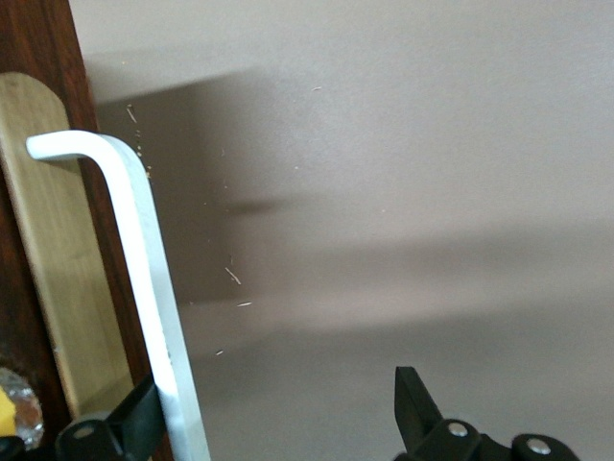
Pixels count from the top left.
**Is it the surface at x=41, y=274 or the surface at x=498, y=445 that's closer to the camera?**
The surface at x=498, y=445 is closer to the camera.

**which is deeper the surface at x=75, y=138 or the surface at x=578, y=246**
It would be the surface at x=578, y=246.

**Estimate how far from the lens the surface at x=183, y=60 is.**
26.6 cm, roughly.

